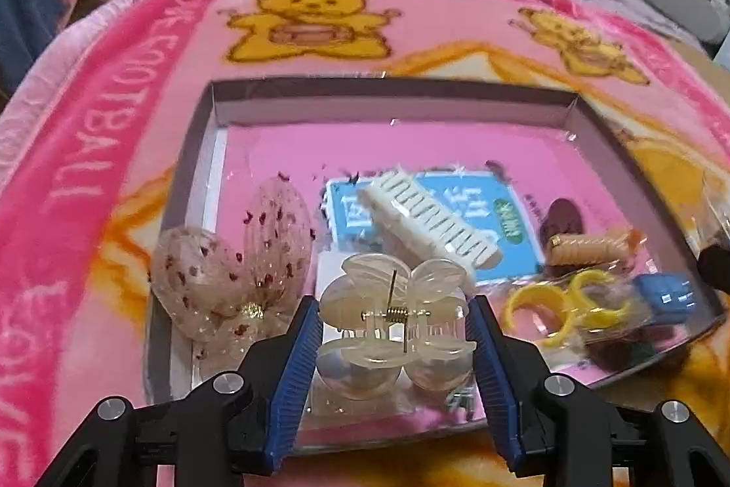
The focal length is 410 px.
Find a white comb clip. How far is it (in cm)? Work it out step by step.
Position in the image: (401, 205)
Opposite edges: (372, 182), (480, 269)
Apparent size = √((480 - 372)² + (269 - 182)²) = 139 px
Actual size ≈ 6.7 cm
Distance from the camera = focal length × actual size / apparent size = 410 × 6.7 / 139 = 19.8 cm
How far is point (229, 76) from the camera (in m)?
0.316
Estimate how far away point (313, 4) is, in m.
0.434
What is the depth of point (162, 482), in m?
0.122
